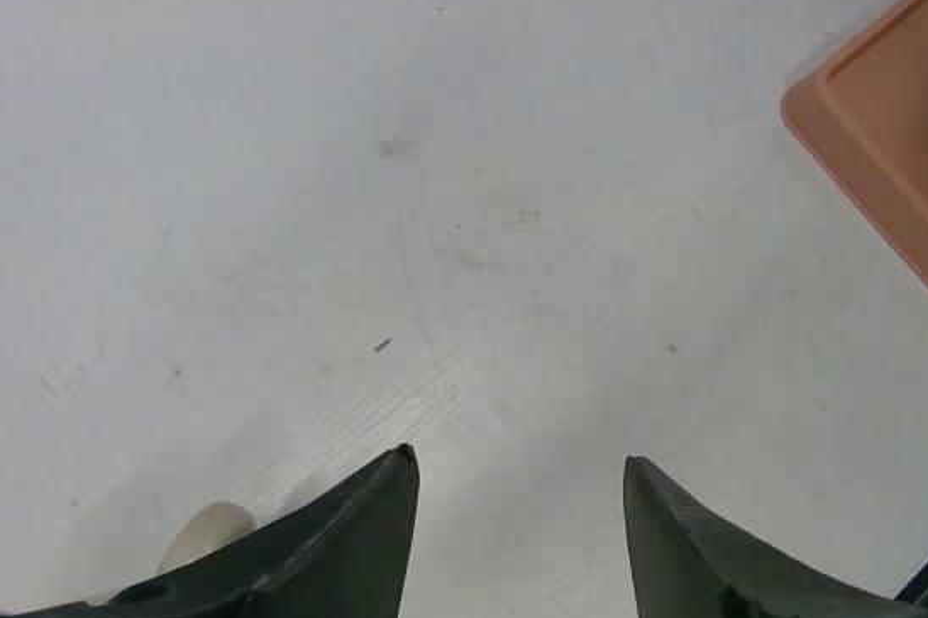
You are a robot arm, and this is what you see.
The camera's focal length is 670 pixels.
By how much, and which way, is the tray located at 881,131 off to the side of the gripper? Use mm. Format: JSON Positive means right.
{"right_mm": 232}
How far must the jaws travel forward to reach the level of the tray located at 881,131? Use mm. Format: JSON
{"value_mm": 342}
